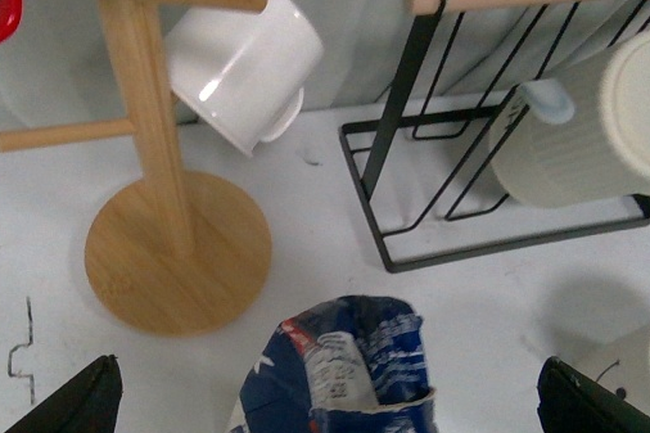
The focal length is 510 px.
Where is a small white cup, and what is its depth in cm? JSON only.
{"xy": [240, 66], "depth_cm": 23.4}
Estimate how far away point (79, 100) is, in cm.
34.6
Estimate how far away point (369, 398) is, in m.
0.121
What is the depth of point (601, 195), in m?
0.276
